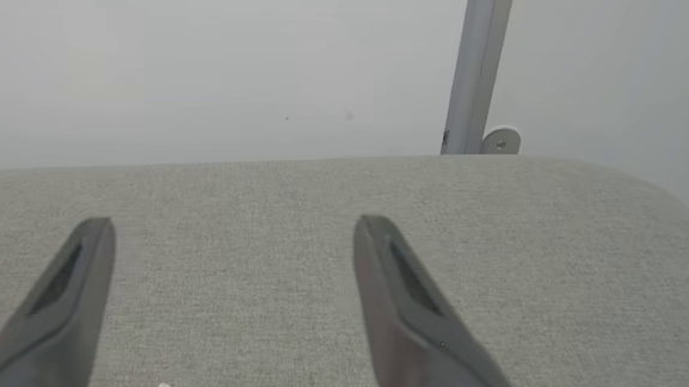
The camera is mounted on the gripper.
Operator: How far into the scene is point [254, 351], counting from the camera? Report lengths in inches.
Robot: 12.3 in.
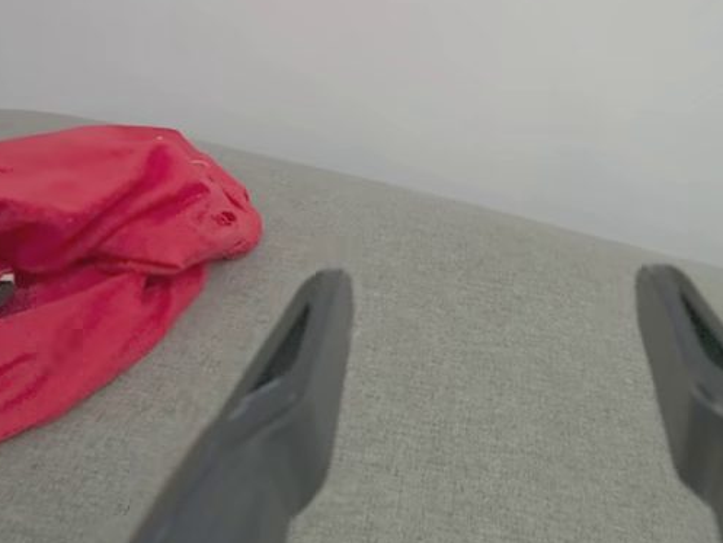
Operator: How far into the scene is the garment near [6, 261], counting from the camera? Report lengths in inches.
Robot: 12.0 in.
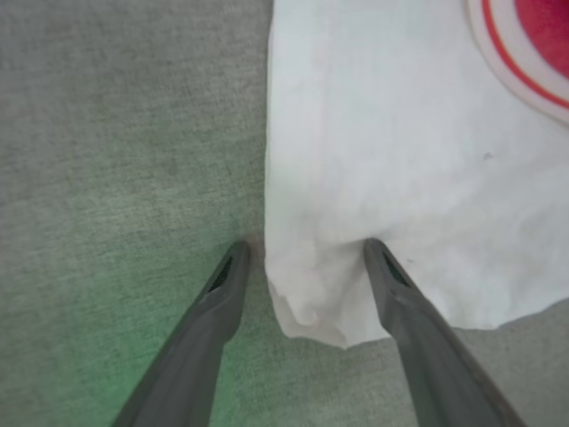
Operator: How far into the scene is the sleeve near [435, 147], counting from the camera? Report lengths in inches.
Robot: 3.8 in.
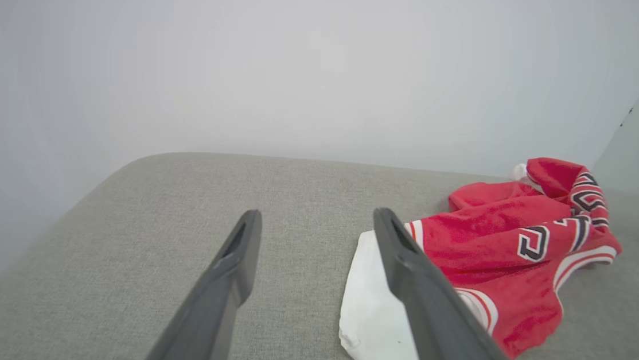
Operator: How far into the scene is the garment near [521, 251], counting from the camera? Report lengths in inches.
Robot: 9.4 in.
